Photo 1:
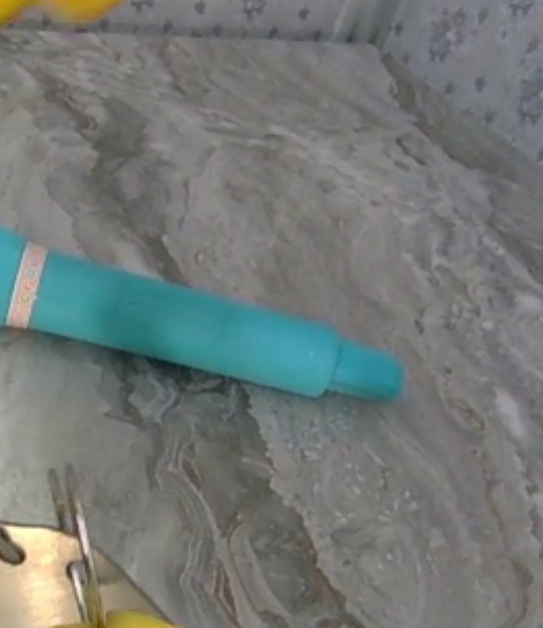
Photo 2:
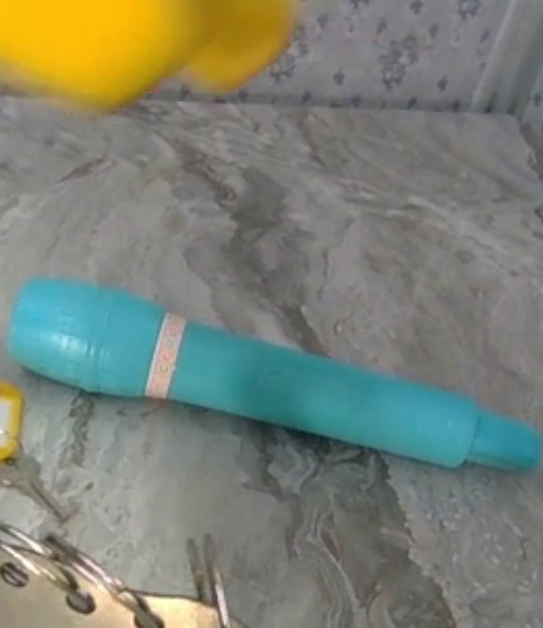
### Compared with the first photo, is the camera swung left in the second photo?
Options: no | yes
yes

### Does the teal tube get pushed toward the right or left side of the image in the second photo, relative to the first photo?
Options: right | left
right

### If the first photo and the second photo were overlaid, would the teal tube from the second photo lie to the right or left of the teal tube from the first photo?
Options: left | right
right

